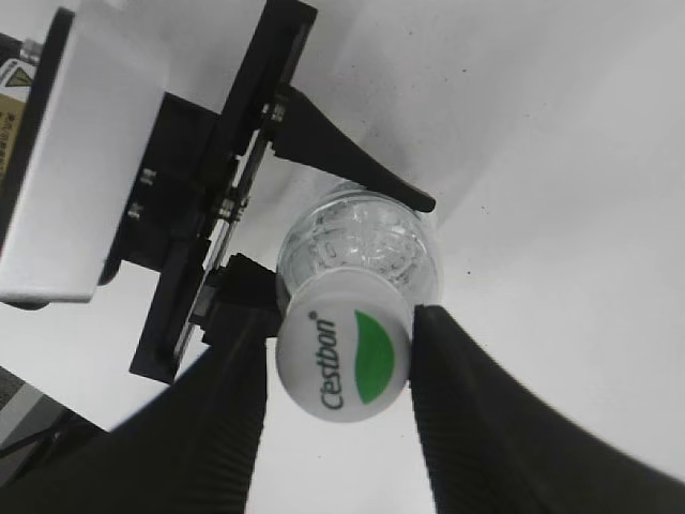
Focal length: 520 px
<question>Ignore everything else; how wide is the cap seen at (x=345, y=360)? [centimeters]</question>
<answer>About 2.9 centimeters.</answer>
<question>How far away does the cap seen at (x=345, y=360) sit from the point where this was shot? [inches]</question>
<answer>About 4.4 inches.</answer>
